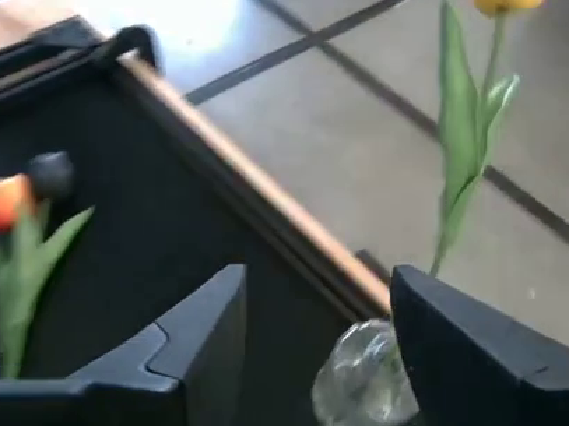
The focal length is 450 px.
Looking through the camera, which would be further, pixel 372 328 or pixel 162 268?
pixel 162 268

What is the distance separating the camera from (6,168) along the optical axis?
1.424 feet

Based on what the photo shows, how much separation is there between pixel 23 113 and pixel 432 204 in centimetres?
128.2

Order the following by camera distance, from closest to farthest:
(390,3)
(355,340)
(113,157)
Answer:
(355,340) → (113,157) → (390,3)

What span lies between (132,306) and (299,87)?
1493 mm

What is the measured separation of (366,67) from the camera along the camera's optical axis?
1.837 metres

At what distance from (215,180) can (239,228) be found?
55 mm

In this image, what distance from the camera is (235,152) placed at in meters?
0.457

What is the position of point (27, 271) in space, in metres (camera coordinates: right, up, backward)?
(-0.205, -0.047, -0.361)

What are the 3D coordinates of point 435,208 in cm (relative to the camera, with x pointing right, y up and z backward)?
(49.8, 1.4, -149.3)

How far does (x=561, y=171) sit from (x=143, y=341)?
6.184 ft

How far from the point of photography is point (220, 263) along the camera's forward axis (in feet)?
1.315

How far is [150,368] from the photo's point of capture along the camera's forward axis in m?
0.060

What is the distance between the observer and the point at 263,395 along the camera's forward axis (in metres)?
0.346

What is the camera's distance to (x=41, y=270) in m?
0.368

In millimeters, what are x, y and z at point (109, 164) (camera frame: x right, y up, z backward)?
(-172, 48, -447)

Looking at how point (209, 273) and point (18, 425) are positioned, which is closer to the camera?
point (18, 425)

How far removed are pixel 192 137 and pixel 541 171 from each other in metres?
1.557

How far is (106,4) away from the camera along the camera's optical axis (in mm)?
1926

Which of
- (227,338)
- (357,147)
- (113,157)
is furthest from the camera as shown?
(357,147)

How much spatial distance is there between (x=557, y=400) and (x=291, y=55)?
191.2 centimetres

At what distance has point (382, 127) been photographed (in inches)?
65.61
